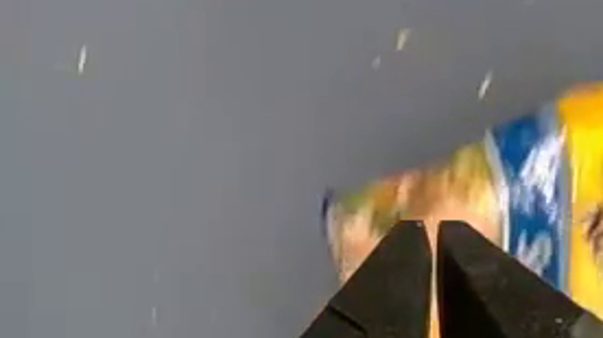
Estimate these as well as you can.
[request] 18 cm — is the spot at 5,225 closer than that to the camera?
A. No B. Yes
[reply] A. No
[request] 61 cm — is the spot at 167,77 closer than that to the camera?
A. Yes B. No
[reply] A. Yes
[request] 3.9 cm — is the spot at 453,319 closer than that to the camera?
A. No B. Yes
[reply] A. No
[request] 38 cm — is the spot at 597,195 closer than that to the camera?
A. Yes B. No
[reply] A. Yes
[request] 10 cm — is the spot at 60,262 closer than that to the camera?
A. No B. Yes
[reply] A. No
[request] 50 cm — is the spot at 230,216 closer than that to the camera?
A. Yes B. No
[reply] A. Yes
